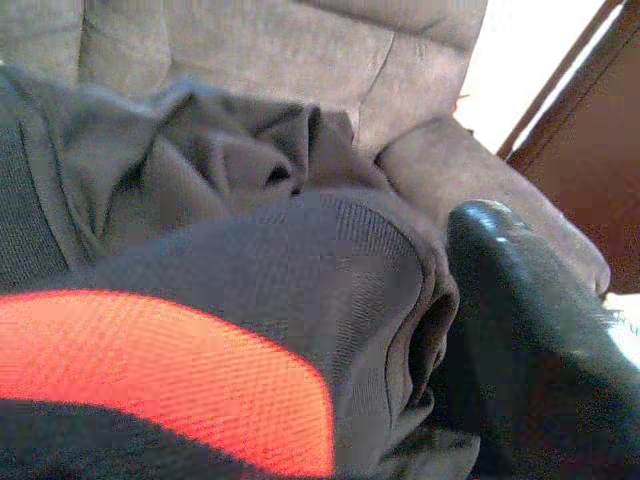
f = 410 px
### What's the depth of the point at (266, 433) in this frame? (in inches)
Approximately 2.3 in.

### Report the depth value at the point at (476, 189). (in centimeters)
Approximately 85.3 cm.

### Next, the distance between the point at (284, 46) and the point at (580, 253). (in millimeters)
Approximately 700 mm.

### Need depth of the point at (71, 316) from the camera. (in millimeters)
Approximately 64 mm.

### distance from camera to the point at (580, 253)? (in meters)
Approximately 0.766 m.

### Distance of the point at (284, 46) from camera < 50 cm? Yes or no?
No.

